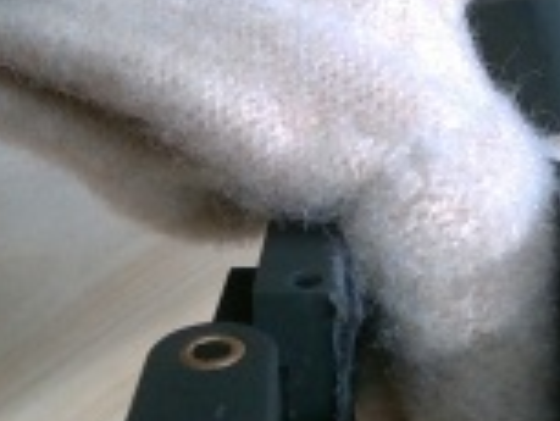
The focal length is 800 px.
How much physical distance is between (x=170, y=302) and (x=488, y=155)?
0.631ft

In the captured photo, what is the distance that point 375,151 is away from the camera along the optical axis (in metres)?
0.083

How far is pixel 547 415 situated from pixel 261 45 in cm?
4.9

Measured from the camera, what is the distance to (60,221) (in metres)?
0.256

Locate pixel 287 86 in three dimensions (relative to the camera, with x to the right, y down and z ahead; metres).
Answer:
(0.001, -0.013, 0.081)

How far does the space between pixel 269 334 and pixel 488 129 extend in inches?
1.34

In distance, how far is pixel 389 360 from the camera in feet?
0.278

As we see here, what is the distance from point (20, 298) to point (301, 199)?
0.174m

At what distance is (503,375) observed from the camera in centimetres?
8.1

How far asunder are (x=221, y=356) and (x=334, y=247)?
0.77 inches

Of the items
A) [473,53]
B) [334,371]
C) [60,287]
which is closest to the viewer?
[334,371]

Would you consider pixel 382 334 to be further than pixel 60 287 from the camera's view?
No

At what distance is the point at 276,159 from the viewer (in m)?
0.082

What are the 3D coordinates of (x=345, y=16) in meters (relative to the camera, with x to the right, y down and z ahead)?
(0.008, -0.023, 0.094)

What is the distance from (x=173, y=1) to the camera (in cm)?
9.2

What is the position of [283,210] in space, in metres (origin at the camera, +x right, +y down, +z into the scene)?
(0.001, 0.000, 0.087)

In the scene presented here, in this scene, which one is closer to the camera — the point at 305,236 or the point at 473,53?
the point at 305,236

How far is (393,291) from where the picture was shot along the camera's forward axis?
8.1 centimetres

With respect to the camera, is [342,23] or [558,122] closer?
[342,23]

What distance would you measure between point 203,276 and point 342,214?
194mm

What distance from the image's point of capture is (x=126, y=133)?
0.298 ft

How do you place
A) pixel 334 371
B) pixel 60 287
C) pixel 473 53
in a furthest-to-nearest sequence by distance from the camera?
pixel 60 287 → pixel 473 53 → pixel 334 371

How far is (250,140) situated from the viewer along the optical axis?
0.267 ft
